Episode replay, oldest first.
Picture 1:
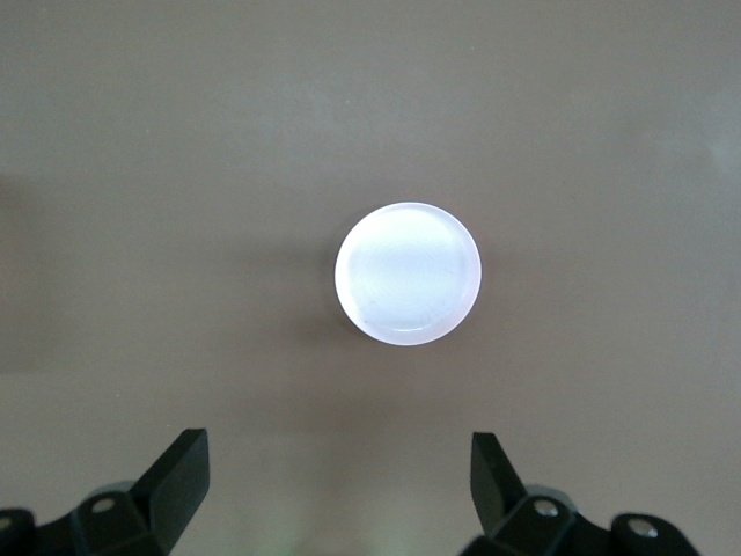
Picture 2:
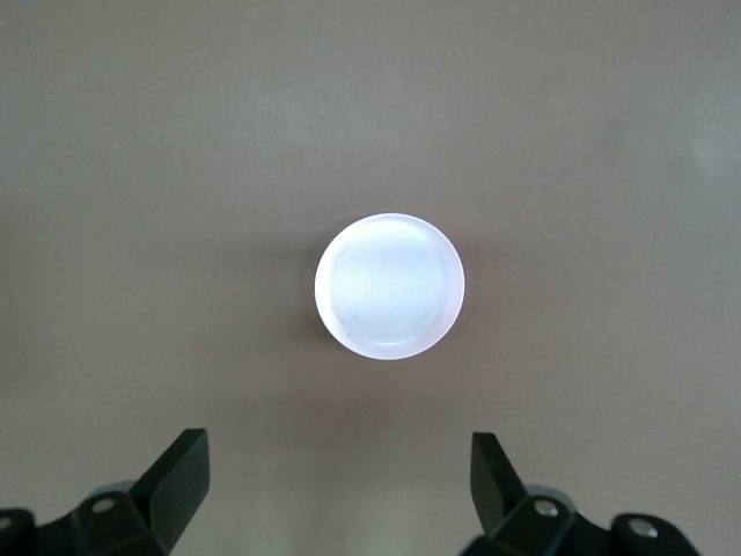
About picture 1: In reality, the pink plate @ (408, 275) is 7 inches wide.
